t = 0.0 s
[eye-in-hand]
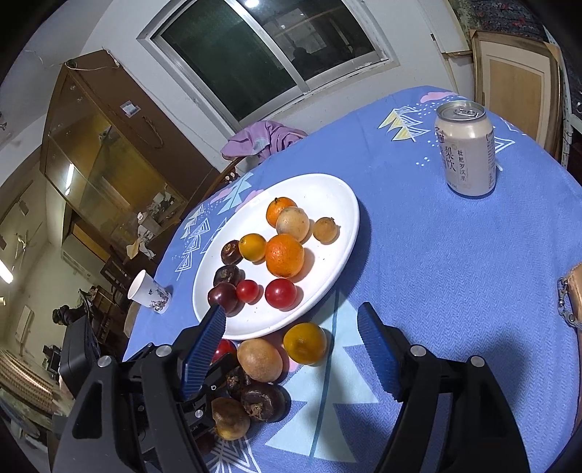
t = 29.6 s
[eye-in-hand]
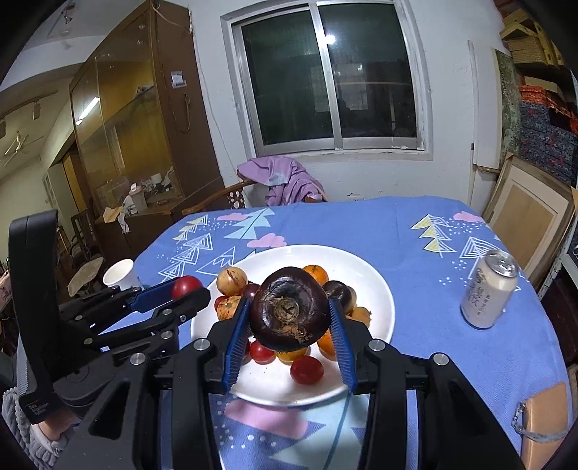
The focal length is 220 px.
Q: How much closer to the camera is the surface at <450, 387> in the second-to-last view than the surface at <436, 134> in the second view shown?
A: 35.4 in
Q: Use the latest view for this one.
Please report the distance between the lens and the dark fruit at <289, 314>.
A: 4.3 in
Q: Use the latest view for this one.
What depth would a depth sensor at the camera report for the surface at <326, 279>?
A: 11.6 in
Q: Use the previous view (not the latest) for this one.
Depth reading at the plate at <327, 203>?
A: 11.6 in
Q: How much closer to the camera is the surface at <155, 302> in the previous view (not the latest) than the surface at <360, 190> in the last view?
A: 35.2 in
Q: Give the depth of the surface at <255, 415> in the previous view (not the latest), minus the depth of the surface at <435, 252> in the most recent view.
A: -7.3 in
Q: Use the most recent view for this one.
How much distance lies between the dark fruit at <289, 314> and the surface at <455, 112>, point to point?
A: 56.4 in
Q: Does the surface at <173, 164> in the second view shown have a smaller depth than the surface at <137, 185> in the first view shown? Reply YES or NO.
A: YES
